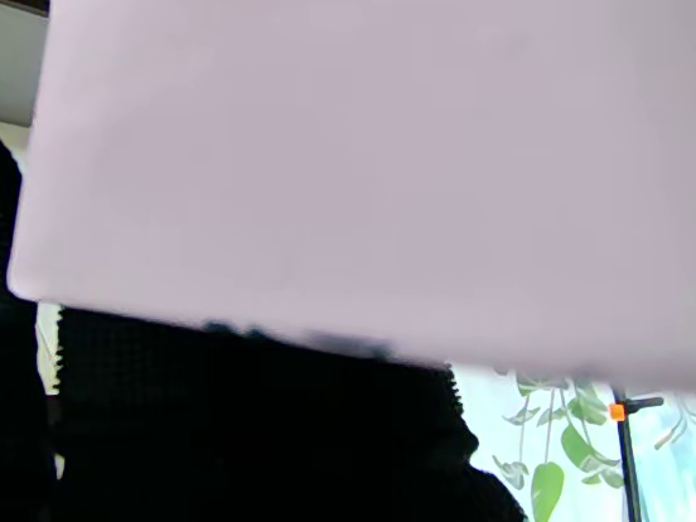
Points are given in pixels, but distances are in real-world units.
> Can you measure pixel <554, 464> to pixel <652, 61>?
100.0 centimetres.
> Let me know the depth of pixel <504, 130>.
5.7 centimetres.
> Tell me if pixel <554, 464> is nearer to the camera than 60 centimetres. Answer yes or no.
No.
> Estimate the distance from the camera to pixel <695, 109>.
5.0 centimetres.
> Not the pixel distance, the real one: how far is pixel <609, 477> from pixel <497, 172>?
112.4 centimetres.
> What depth does the camera see pixel <609, 477> at?
107.5 centimetres.
